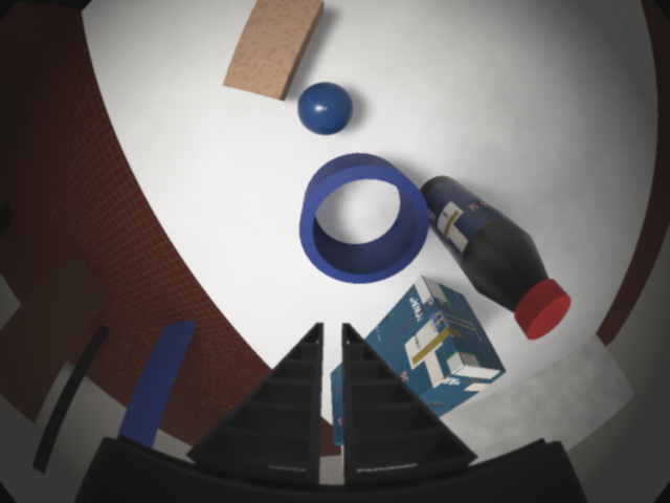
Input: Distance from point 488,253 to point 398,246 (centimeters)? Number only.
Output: 9.0
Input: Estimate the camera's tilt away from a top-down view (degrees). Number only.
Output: 32
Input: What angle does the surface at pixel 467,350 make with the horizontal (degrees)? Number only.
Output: 90
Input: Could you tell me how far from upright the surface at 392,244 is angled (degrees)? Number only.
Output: 0
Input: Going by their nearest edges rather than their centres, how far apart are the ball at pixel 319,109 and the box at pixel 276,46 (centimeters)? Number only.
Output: 1.2
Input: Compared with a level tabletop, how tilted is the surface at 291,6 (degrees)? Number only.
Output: 0
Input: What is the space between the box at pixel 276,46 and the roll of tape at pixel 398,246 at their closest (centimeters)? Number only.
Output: 6.0
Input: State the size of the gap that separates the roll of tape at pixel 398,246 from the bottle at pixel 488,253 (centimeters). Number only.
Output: 0.7
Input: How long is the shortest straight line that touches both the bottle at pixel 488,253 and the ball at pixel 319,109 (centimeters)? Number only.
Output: 8.6
